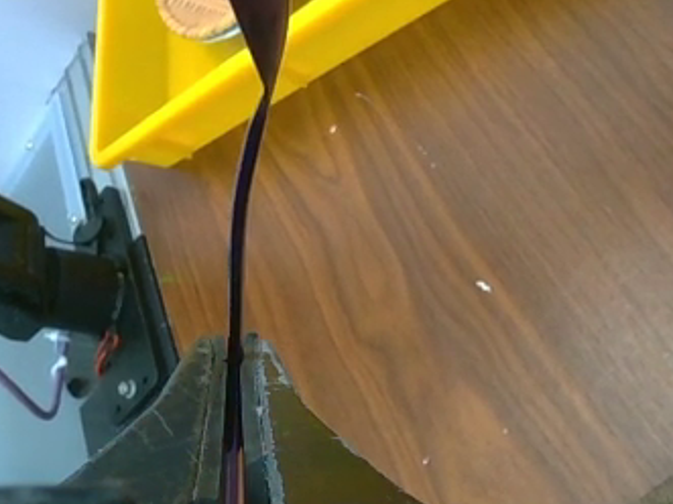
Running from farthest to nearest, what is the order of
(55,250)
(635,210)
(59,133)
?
(59,133), (55,250), (635,210)

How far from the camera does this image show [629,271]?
1.111 feet

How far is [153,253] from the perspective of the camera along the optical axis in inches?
24.09

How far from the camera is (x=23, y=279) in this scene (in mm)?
525

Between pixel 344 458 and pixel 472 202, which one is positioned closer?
pixel 344 458

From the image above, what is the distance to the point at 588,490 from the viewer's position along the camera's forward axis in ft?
1.092

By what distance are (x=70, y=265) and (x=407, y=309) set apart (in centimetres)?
28.6

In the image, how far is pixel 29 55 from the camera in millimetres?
760

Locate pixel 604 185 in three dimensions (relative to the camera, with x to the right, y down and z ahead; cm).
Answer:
(11.3, -2.8, 35.4)

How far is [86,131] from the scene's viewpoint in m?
0.734

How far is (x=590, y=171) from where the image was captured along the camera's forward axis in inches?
14.15

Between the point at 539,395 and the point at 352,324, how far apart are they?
0.393 feet

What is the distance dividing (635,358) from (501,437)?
70 millimetres

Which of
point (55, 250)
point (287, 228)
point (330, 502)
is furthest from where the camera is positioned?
point (55, 250)

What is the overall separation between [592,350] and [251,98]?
27.2 centimetres

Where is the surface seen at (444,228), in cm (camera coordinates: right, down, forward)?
(5.3, -1.2, 41.0)

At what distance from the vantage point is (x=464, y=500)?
1.222 feet

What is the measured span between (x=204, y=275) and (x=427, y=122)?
8.09 inches

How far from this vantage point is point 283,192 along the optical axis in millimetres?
509

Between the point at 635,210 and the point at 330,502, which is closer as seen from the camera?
the point at 330,502

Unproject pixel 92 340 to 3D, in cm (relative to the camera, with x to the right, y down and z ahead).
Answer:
(-19.5, 7.1, 62.3)

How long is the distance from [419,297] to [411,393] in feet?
0.158
